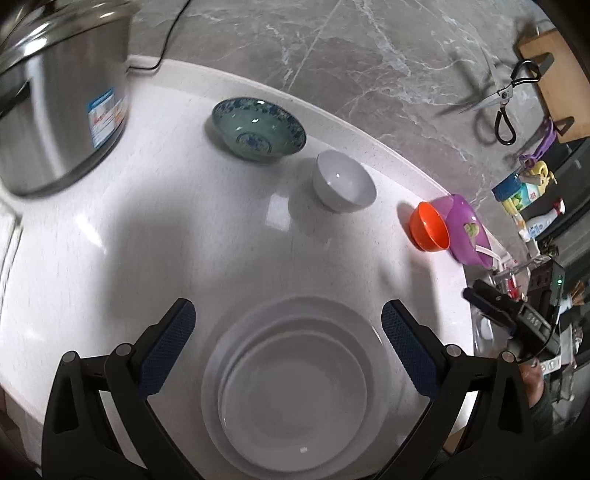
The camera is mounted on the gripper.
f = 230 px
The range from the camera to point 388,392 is 22.9 centimetres.
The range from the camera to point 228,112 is 29.9 centimetres.
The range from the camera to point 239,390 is 17.3 centimetres.
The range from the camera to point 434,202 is 49.8 centimetres.
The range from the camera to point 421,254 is 39.2 centimetres.
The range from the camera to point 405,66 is 25.6 centimetres.
